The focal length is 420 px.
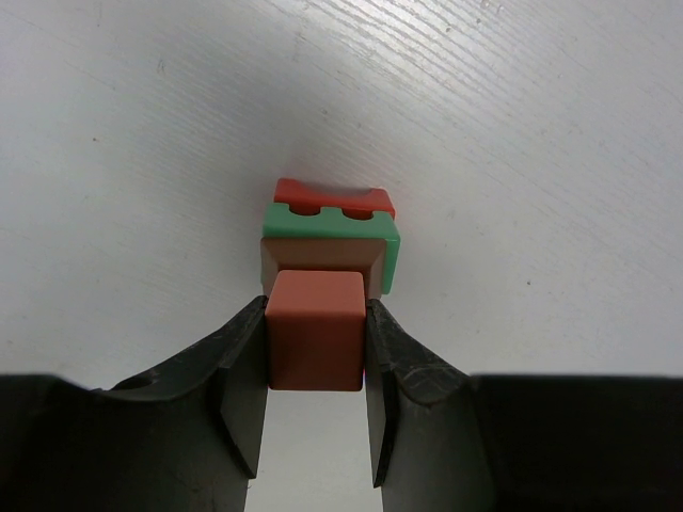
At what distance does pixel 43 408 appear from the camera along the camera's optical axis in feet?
0.120

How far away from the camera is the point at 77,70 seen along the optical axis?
19.5cm

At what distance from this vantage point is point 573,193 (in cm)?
23.5

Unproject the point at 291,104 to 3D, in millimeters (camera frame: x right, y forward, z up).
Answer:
(-21, 206, 77)

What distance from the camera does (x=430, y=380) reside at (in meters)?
0.076

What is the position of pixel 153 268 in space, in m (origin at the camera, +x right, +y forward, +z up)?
(-0.107, 0.248, -0.005)

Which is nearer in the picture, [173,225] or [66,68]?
[66,68]

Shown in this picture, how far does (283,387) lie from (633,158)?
0.734 feet

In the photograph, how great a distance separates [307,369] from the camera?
0.134m

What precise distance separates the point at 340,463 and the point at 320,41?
307 mm

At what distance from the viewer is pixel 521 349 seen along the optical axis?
0.951 ft

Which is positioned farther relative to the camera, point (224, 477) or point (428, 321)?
point (428, 321)

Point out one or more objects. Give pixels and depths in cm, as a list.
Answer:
- tower (332, 228): 17.6 cm

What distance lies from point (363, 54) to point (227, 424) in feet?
0.578

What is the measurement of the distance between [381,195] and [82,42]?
157mm

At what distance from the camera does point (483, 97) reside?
8.21 inches

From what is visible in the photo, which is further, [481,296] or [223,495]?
[481,296]

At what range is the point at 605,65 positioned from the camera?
0.203 meters
